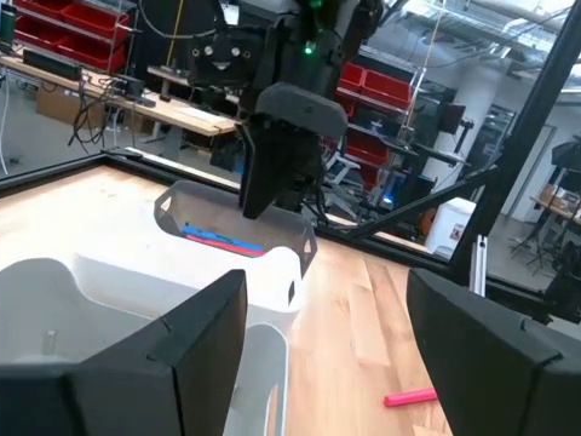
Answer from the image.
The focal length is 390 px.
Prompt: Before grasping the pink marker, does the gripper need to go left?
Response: No.

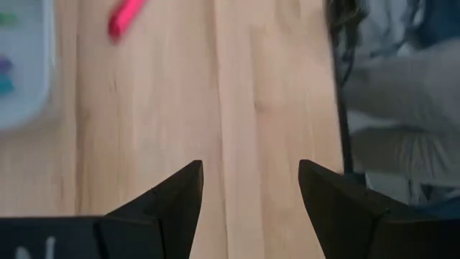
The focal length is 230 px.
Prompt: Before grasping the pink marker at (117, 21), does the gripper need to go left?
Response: Yes.

